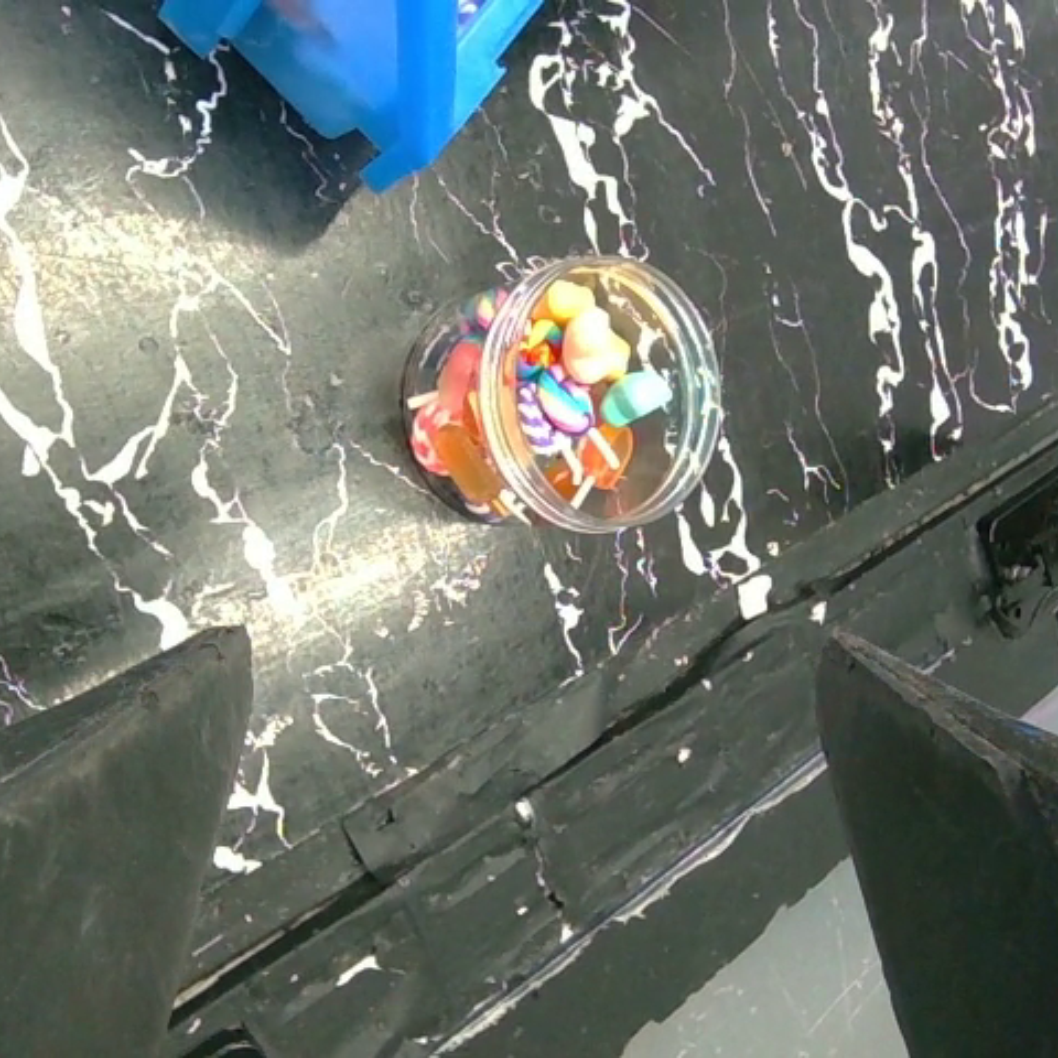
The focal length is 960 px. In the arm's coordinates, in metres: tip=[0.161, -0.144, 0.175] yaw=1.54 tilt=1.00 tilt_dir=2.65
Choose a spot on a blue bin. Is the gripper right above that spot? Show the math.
Blue bin: pixel (384, 67)
Where the gripper would land: (224, 587)
Gap right in the picture ≈ 0.023 m
Gap up in the picture ≈ 0.137 m
Picture right, in the arm's axes = (cos(yaw), sin(yaw)) = (cos(1.54), sin(1.54)) = (0.031, 1.000)
Picture up, in the arm's axes = (-sin(yaw), cos(yaw)) = (-1.000, 0.031)
Move = gap right × picture right + gap up × picture up = 0.023 × (0.031, 1.000) + 0.137 × (-1.000, 0.031) = (-0.136, 0.027) m
Goal = tip + move = (0.161, -0.144) + (-0.136, 0.027) = (0.025, -0.117) m
Distance to move = √((-0.136)² + 0.027²) = 0.139 m
Lined up (within 0.02 m)? 0.139 ≥ 0.02, so no
